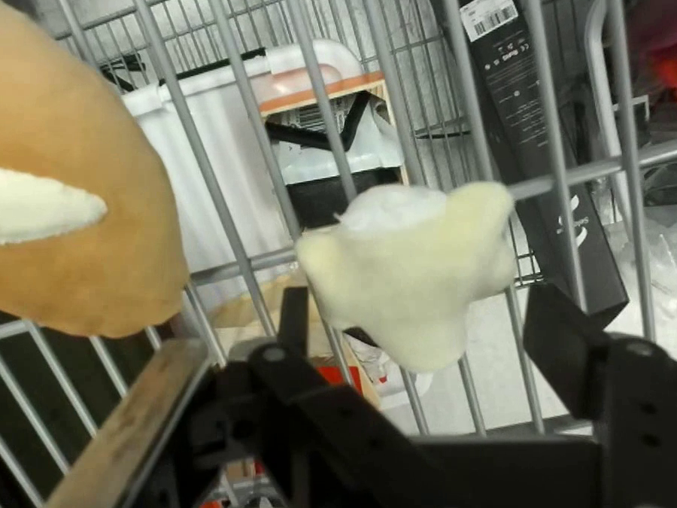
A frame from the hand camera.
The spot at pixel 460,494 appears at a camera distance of 7.3 centimetres.
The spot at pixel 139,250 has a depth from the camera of 14.6 centimetres.
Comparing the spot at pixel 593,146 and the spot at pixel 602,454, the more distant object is the spot at pixel 593,146.
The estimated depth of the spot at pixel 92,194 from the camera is 13.2 centimetres.
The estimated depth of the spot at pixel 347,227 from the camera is 13.8 centimetres.
